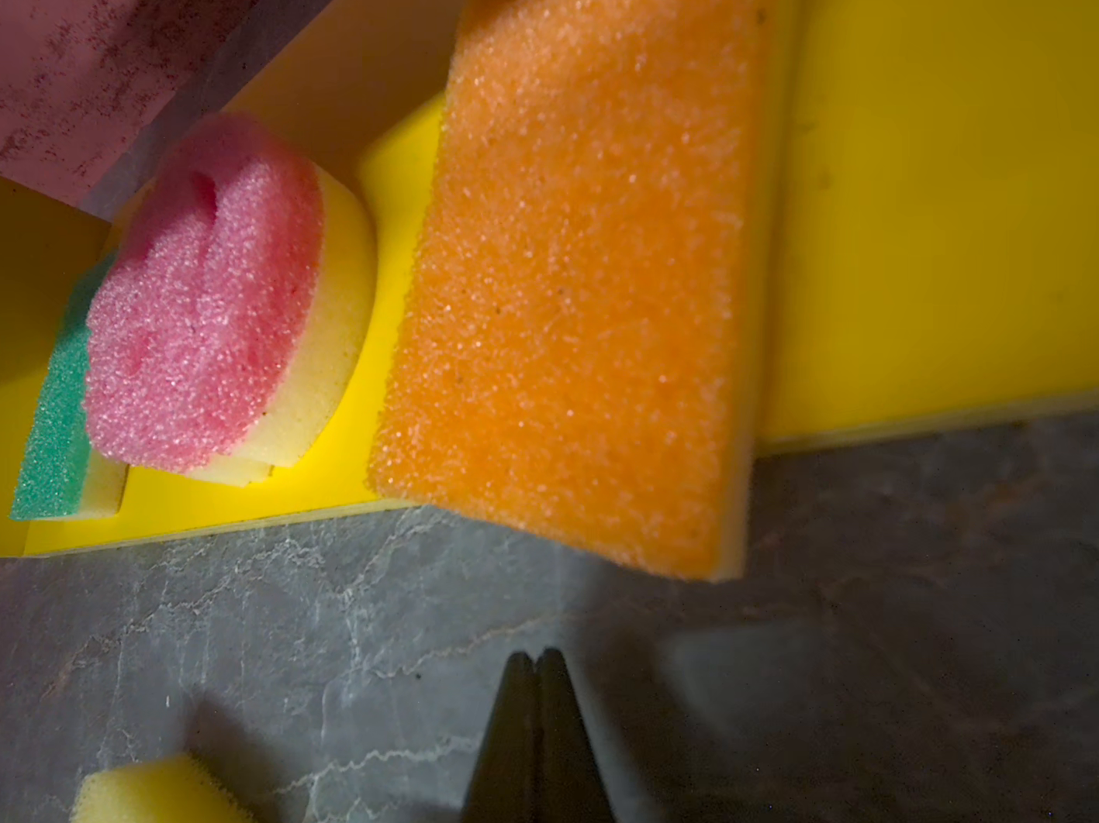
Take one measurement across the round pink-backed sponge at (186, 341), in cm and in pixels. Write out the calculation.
Physical span ≈ 9.1 cm
Opposite edges: (128, 462), (282, 143)
Span in the image = √((282 − 128)² + (462 − 143)²) = 354 px
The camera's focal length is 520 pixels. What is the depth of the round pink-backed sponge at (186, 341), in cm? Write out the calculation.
Depth = focal length × physical span ÷ span in the image = 520 × 9.1 ÷ 354 = 13.4 cm
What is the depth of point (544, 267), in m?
0.094
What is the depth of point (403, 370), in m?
0.107
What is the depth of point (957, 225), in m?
0.074
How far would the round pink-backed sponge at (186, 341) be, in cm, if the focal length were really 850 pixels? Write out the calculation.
Depth = focal length × physical span ÷ span in the image = 850 × 9.1 ÷ 354 = 21.9 cm
